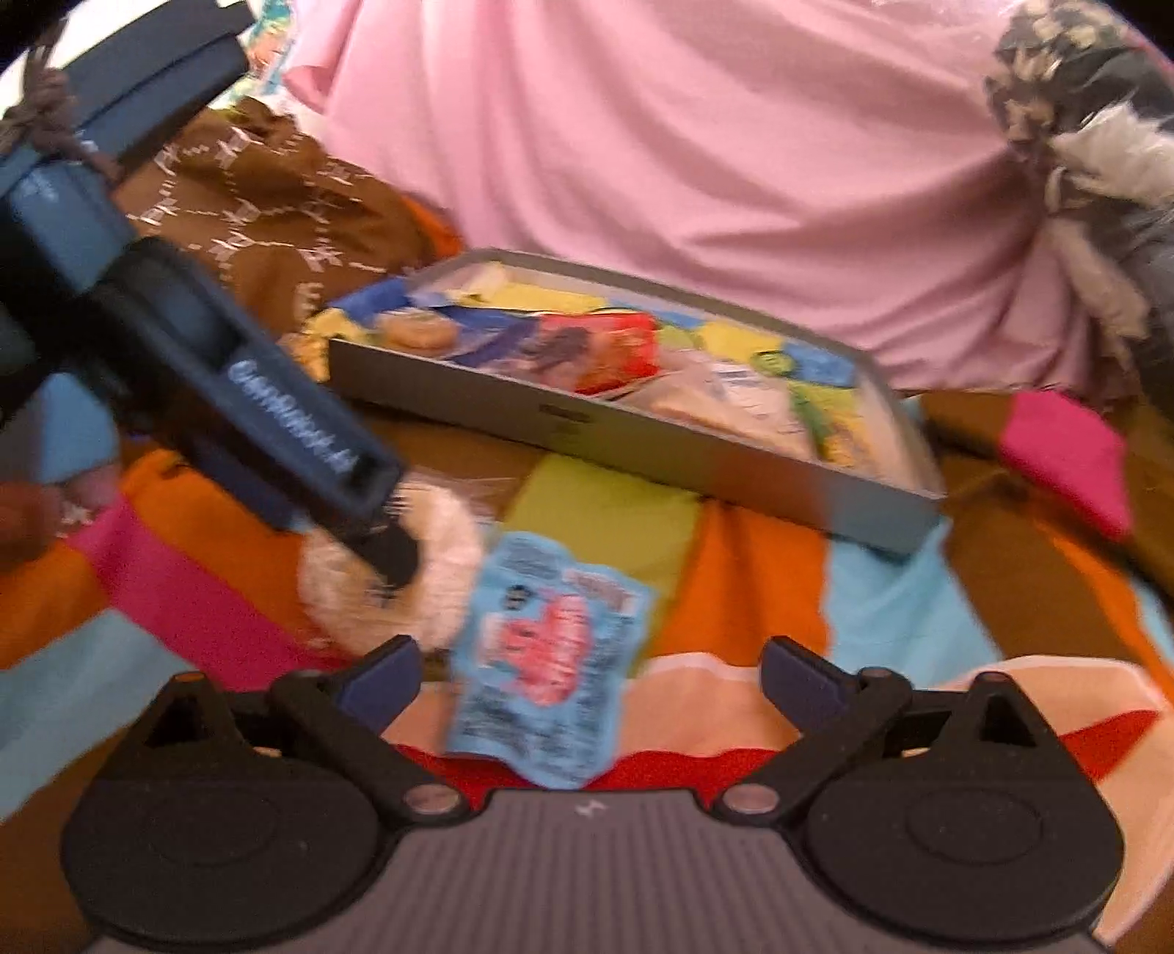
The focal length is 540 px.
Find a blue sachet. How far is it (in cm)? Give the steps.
Pixel: (547, 665)
Opposite edges: (456, 638), (624, 683)
Size in pixels = √((624 - 456)² + (683 - 638)²) = 174 px
Real size ≈ 5.9 cm
Depth = focal length · real size / size in pixels = 540 · 5.9 / 174 = 18.3 cm
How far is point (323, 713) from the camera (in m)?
0.07
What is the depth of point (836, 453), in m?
0.24
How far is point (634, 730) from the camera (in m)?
0.17
